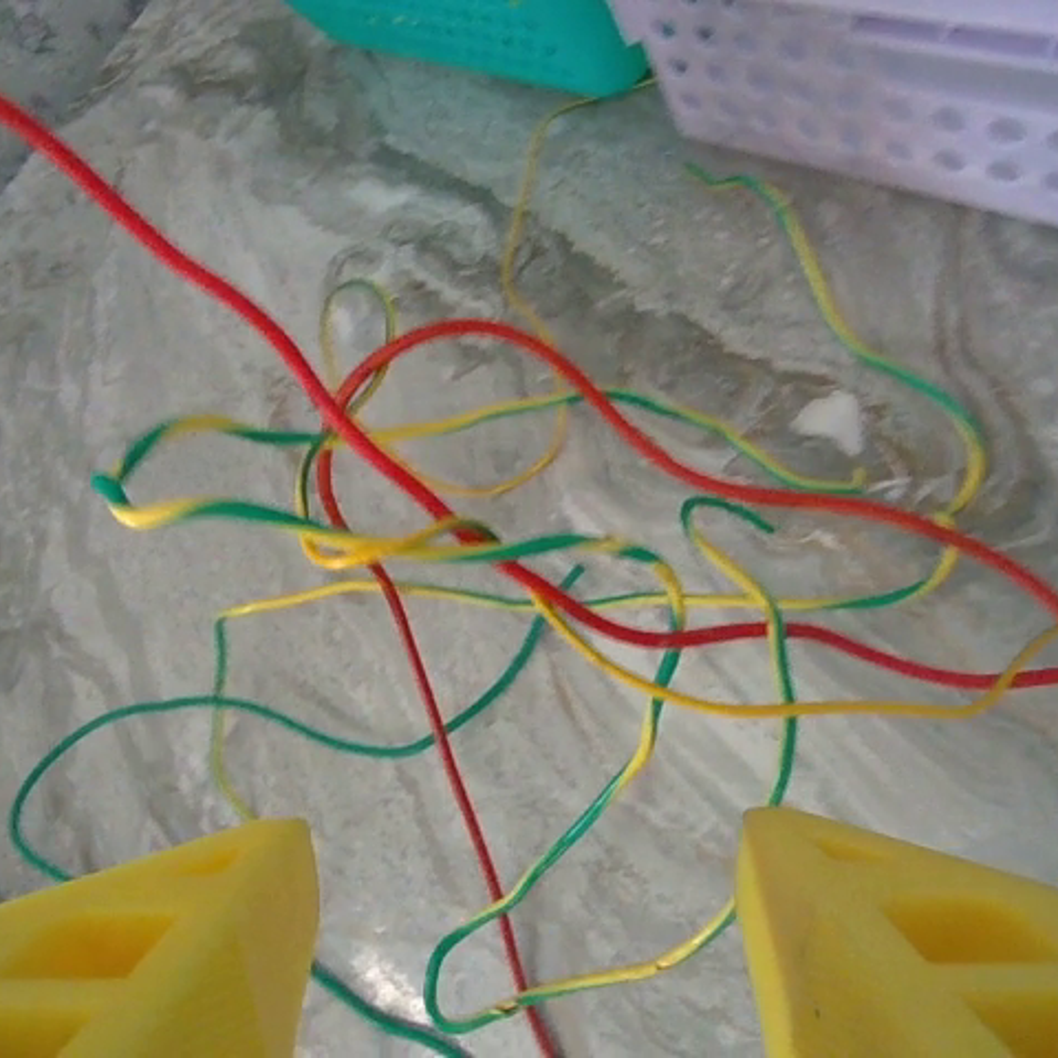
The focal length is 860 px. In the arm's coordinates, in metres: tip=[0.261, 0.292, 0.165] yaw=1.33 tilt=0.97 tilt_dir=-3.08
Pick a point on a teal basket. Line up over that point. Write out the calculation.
Teal basket: at (565, 45)
Spot straight below the gripper: (763, 912)
Offset right in the image ≈ -0.019 m
Offset up in the image ≈ 0.275 m
Image right, in the arm's axes = (cos(yaw), sin(yaw)) = (cos(1.33), sin(1.33)) = (0.238, 0.971)
Image up, in the arm's axes = (-sin(yaw), cos(yaw)) = (-0.971, 0.238)
Move = offset right × image right + offset up × image up = -0.019 × (0.238, 0.971) + 0.275 × (-0.971, 0.238) = (-0.272, 0.047) m
Goal = tip + move = (0.261, 0.292) + (-0.272, 0.047) = (-0.011, 0.339) m
Length of the move = √((-0.272)² + 0.047²) = 0.276 m
Lined up before moving (within 0.02 m)? 0.276 ≥ 0.02, so no
